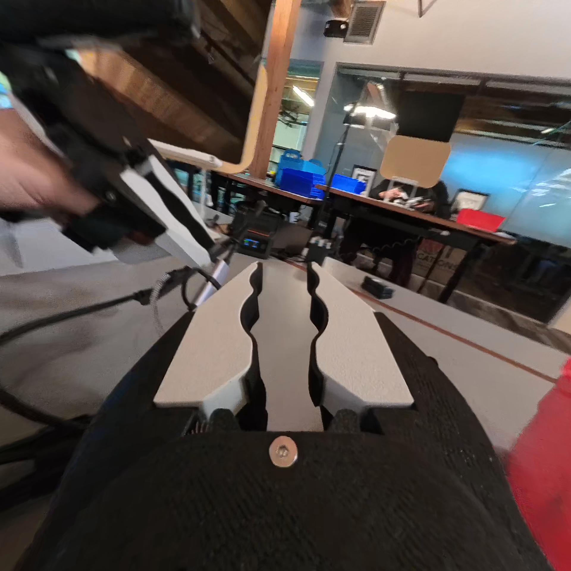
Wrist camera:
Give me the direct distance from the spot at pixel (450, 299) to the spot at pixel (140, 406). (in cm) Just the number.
359.2
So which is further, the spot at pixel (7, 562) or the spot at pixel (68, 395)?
spot at pixel (68, 395)
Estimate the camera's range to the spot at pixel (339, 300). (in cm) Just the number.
10.1
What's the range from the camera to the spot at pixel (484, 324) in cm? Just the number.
51.0
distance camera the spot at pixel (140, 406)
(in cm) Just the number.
6.2
